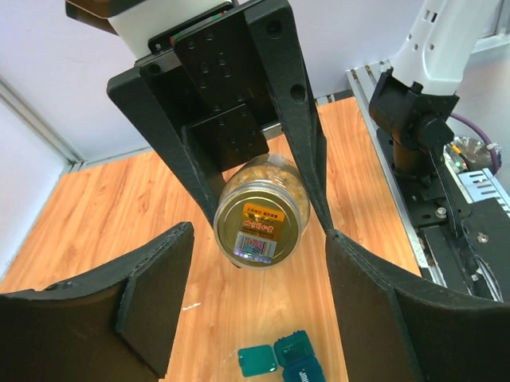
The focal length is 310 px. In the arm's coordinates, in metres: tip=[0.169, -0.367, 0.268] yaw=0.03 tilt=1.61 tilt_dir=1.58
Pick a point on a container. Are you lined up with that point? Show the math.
Container: at (263, 214)
Where the gripper would land if it went straight down: (258, 232)
Gap right in the image ~ 0.007 m
Gap up in the image ~ 0.000 m
Image right, in the arm's axes = (cos(yaw), sin(yaw)) = (cos(0.03), sin(0.03)) = (1.000, 0.030)
Image up, in the arm's axes = (-sin(yaw), cos(yaw)) = (-0.030, 1.000)
Move = gap right * image right + gap up * image up = 0.007 * (1.000, 0.030) + 0.000 * (-0.030, 1.000) = (0.007, 0.000) m
Target = tip + move = (0.169, -0.367) + (0.007, 0.000) = (0.176, -0.367) m
Distance to move = sqrt(0.007**2 + 0.000**2) = 0.007 m
Lined up (within 0.02 m)? 0.007 < 0.02, so yes
